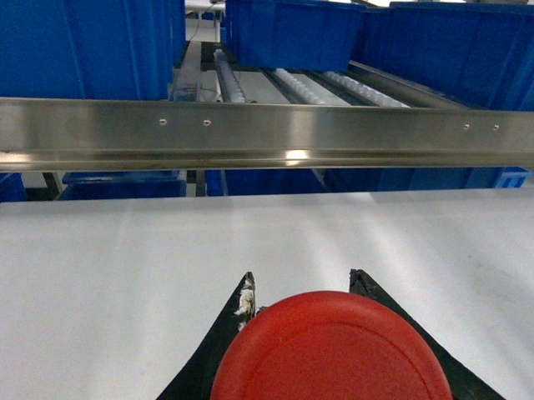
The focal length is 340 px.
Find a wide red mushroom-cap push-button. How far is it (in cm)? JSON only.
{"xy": [319, 345], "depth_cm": 6.1}
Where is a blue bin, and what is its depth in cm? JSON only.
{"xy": [271, 33], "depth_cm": 86.7}
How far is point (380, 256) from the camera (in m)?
0.505
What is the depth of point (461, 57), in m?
0.647
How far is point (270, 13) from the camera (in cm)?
83.9
